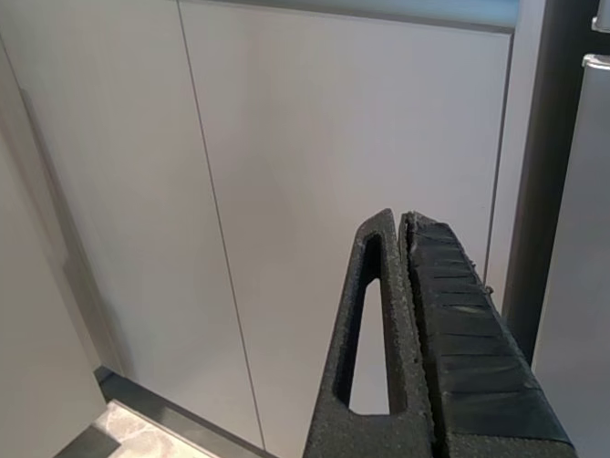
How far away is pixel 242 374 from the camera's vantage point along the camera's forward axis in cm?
78.4

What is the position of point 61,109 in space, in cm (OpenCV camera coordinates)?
(-28.7, -14.1, 71.4)

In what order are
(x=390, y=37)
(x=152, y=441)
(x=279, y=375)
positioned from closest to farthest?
(x=390, y=37), (x=279, y=375), (x=152, y=441)

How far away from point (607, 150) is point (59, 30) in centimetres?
57.1

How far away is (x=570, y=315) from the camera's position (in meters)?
0.37

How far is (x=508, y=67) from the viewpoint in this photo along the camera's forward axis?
0.40m

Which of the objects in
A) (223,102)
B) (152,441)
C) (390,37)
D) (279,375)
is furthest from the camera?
(152,441)

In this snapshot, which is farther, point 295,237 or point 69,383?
point 69,383

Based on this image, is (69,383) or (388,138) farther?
(69,383)

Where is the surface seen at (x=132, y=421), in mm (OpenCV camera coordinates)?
(-292, 326, 994)

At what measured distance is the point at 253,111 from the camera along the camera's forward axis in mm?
545

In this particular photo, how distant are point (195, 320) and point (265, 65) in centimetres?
39.3

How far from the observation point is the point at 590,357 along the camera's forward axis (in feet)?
1.22

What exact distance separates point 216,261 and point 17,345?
0.33 meters

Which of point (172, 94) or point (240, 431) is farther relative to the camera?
point (240, 431)

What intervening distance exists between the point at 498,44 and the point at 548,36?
3.3 cm

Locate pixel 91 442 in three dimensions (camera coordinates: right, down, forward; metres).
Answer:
(-0.355, 0.356, 0.977)

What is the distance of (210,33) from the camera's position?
52.9 centimetres

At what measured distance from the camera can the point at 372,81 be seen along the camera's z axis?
1.508 feet

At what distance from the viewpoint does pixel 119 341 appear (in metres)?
0.93

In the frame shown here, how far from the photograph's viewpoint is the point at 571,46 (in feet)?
1.25

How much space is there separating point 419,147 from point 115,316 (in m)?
0.61

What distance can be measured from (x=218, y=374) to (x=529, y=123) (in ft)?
1.88
